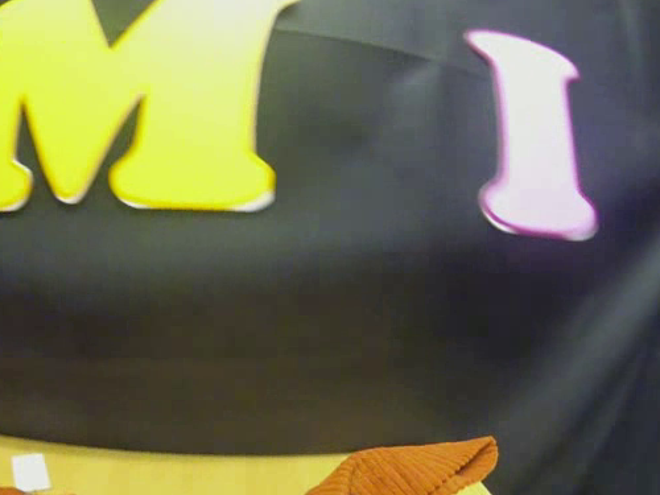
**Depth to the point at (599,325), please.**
Around 52.1 cm.

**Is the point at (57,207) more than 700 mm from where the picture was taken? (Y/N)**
N

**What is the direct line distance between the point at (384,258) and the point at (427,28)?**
About 30.9 cm.

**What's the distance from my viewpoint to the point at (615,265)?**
Roughly 50.6 cm from the viewpoint.

